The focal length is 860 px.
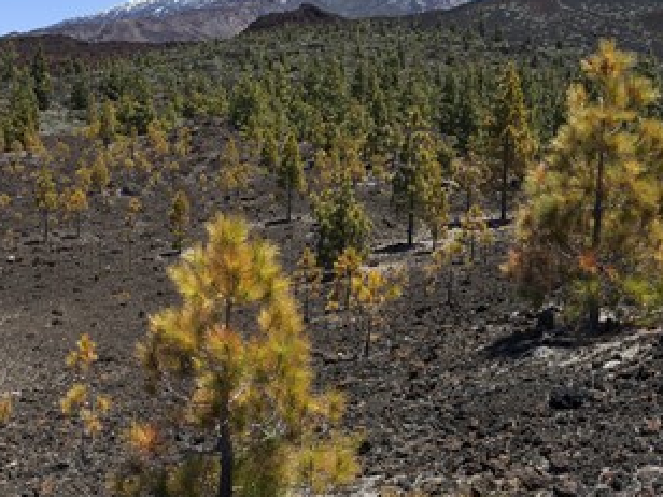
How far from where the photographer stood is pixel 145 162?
6328 centimetres

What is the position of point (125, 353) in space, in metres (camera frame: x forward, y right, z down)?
(27.83, -6.79, 3.48)

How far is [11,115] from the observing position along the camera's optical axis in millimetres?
73729

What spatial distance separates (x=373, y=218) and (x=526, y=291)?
33282 millimetres

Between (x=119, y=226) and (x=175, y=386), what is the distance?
43.3 metres

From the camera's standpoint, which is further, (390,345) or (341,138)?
(341,138)

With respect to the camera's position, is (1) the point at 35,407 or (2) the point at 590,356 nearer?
(2) the point at 590,356

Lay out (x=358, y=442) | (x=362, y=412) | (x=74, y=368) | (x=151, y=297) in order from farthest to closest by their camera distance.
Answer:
1. (x=151, y=297)
2. (x=74, y=368)
3. (x=362, y=412)
4. (x=358, y=442)

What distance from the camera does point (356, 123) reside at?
69380 millimetres

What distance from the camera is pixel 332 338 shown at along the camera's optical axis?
26439 mm

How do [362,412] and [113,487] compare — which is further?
[362,412]

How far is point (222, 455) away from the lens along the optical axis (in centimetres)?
1058

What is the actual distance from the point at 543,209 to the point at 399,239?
29086 millimetres

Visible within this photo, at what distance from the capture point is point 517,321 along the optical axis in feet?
70.5

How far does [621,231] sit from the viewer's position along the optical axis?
17.7 meters

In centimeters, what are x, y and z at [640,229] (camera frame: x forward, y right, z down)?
(1766, 607, -35)

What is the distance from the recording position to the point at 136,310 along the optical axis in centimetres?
3495

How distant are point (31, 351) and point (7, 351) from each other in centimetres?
89

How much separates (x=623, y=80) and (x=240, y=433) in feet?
37.9

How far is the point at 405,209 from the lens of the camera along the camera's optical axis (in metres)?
42.8

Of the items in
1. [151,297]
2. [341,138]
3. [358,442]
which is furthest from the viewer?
[341,138]

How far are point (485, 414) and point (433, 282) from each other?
1719 centimetres

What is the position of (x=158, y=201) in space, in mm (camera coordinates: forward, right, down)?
(58128, -11780, -3199)
